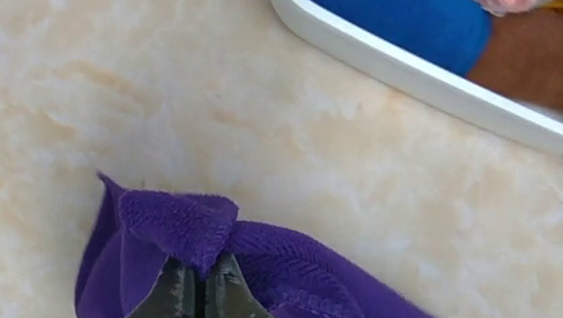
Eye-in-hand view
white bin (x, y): (459, 93)
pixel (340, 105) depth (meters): 0.484
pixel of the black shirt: not visible
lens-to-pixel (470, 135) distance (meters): 0.514
